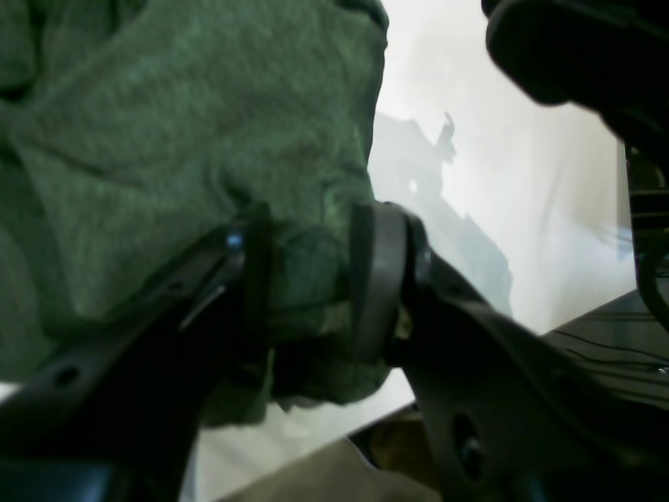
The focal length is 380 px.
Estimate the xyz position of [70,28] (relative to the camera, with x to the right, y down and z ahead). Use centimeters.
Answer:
(-8.5, -7.2, 11.9)

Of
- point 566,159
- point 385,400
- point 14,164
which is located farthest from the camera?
point 566,159

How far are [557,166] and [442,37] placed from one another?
0.674 ft

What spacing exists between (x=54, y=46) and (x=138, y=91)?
0.029 meters

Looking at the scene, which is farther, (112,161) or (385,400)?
(385,400)

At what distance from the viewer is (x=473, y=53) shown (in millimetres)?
323

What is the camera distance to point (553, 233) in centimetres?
39.9

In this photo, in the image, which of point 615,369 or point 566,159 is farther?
point 615,369

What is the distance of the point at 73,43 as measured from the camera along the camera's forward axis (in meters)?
0.119

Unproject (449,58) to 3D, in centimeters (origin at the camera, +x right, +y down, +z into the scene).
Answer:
(9.1, -15.3, 30.2)

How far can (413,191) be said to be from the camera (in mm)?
275

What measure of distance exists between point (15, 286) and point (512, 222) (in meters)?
0.354

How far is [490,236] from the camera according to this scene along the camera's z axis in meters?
0.329

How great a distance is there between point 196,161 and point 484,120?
27.8 cm

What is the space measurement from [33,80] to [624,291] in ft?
2.108

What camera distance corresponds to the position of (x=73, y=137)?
4.50 inches

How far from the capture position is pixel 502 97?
0.349m

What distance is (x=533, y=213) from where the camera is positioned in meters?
0.376

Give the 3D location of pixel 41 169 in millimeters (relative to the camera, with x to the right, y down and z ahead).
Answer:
(-88, -25, 111)

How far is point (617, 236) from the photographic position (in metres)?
0.507

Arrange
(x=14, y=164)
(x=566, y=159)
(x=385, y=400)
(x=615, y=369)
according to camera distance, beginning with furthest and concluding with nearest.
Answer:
(x=615, y=369)
(x=566, y=159)
(x=385, y=400)
(x=14, y=164)

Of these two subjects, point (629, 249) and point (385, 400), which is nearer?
point (385, 400)

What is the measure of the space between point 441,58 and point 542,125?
16.5 centimetres
